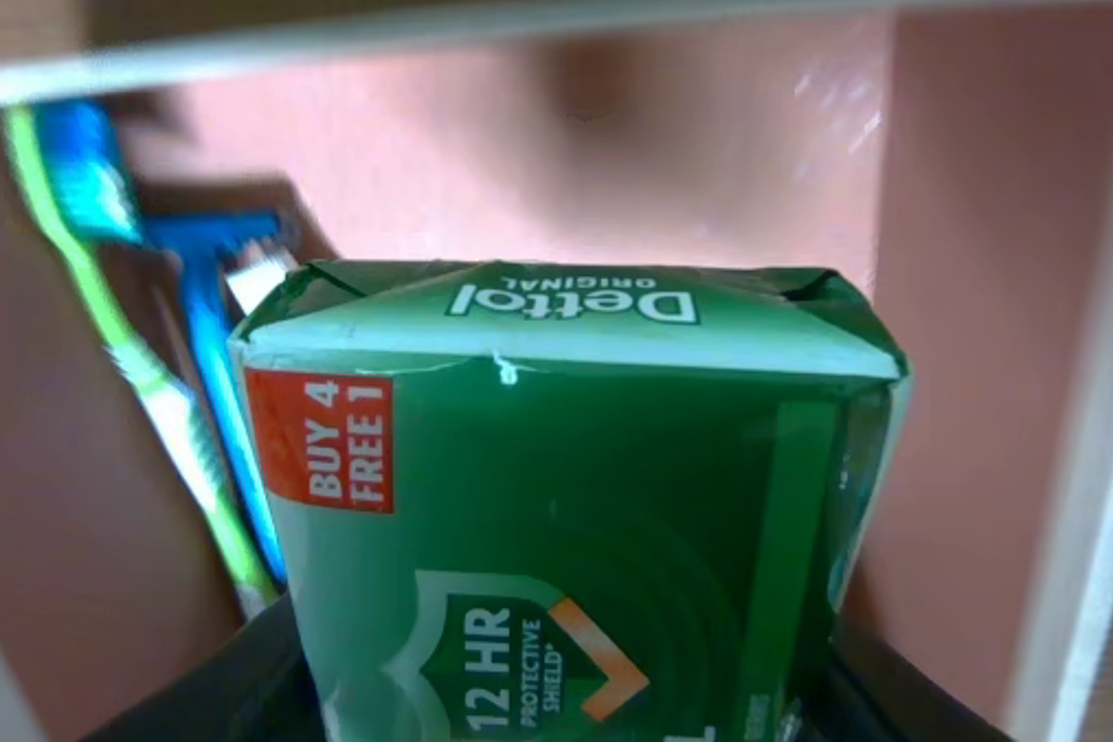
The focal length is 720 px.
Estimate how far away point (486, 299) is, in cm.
6.2
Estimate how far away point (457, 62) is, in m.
0.164
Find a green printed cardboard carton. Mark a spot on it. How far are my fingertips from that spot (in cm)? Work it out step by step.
Where the fingertips would meet: pixel (558, 605), depth: about 9.5 cm
Green printed cardboard carton: pixel (574, 444), depth: about 5.4 cm
Ahead = object depth - fingertip depth = 5.4 - 9.5 = -4.1 cm
Right of the fingertips: about 0.1 cm
Down from the fingertips: about -2.7 cm
Straight-line distance = sqrt(ahead^2 + right^2 + down^2) = sqrt((-4.1)^2 + 0.1^2 + (-2.7)^2) = 4.9 cm
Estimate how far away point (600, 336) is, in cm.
5.4
